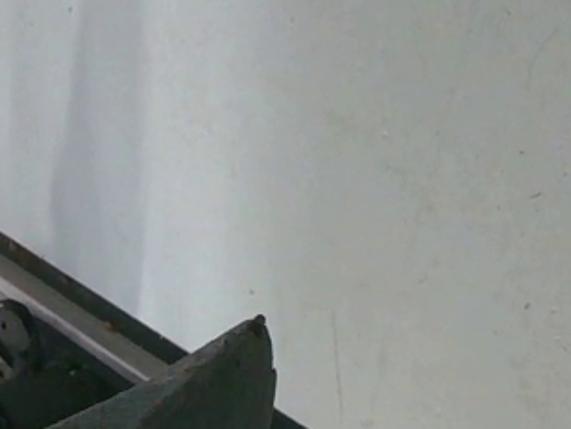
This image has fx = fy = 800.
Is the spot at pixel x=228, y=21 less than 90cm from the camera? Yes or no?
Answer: yes
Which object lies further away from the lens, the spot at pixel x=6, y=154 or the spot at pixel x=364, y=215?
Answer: the spot at pixel x=6, y=154
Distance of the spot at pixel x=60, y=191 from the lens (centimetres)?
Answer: 57.5cm
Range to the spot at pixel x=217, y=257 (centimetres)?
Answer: 47.8cm
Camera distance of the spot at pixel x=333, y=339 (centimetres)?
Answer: 42.4cm
